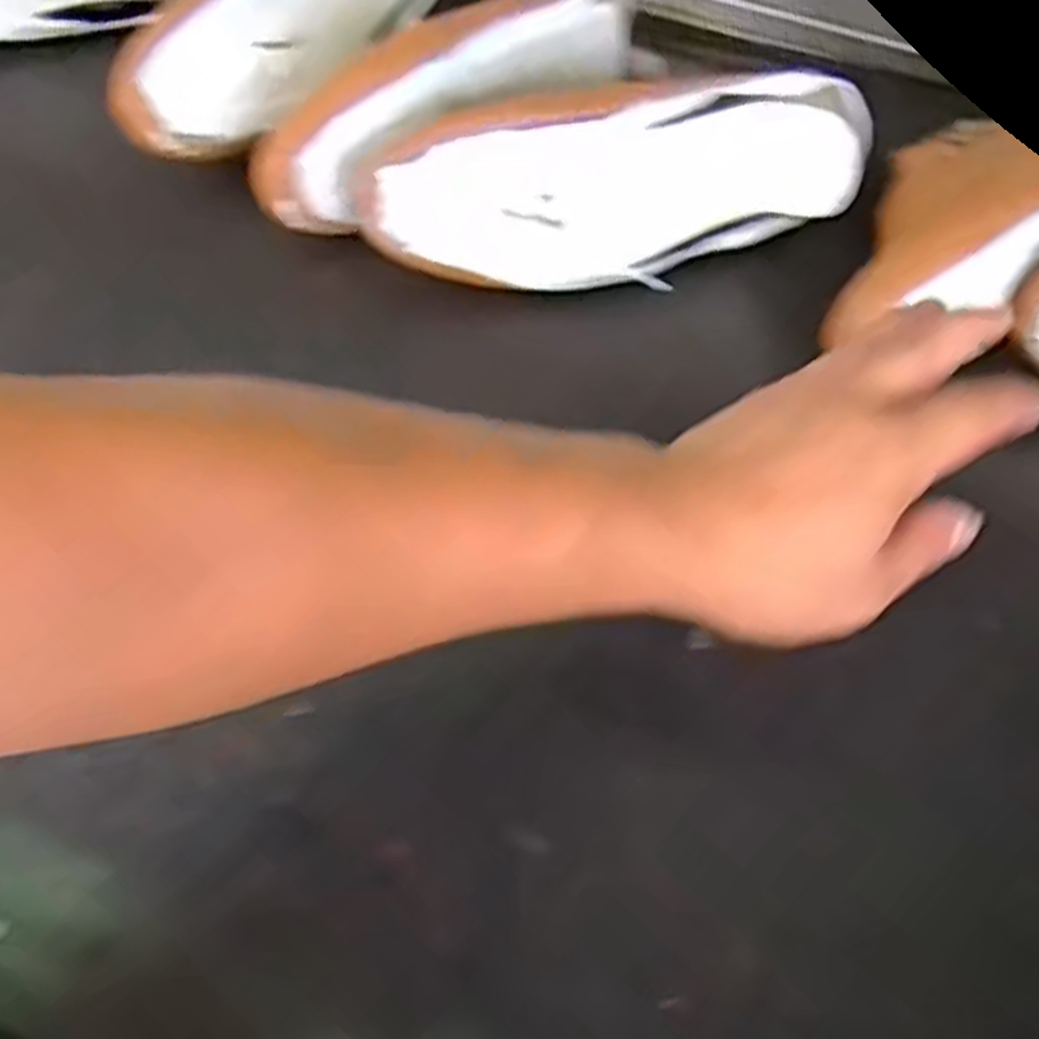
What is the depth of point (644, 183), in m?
0.445
